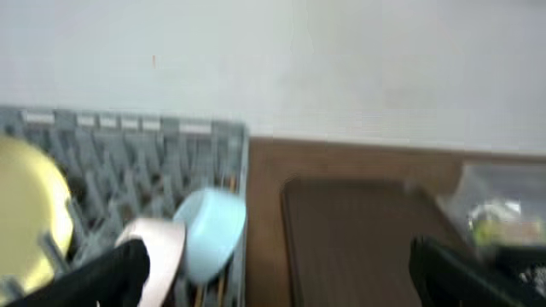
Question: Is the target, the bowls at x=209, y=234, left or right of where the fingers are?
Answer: Easy: left.

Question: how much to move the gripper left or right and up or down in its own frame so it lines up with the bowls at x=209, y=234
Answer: You'd move 0.072 m to the left and 0.142 m down.

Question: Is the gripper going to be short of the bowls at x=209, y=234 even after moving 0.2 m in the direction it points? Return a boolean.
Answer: false

